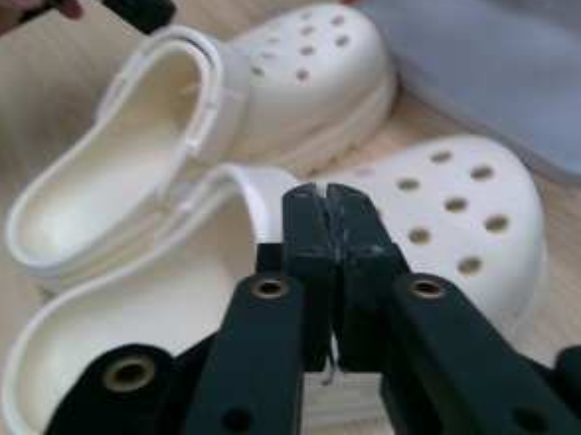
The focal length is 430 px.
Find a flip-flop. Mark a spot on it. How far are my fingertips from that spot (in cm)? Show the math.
Where the fingertips would meet: pixel (321, 222), depth ≈ 11.2 cm
Flip-flop: pixel (275, 97), depth ≈ 23.2 cm
Ahead = object depth - fingertip depth = 23.2 - 11.2 = 12.0 cm
Right of the fingertips ≈ -1.5 cm
Down from the fingertips ≈ -6.0 cm
Total distance = √(ahead² + right² + down²) = √(12.0² + (-1.5)² + (-6.0)²) = 13.5 cm
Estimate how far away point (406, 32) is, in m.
0.334
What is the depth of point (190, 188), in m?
0.223
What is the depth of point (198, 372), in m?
0.062
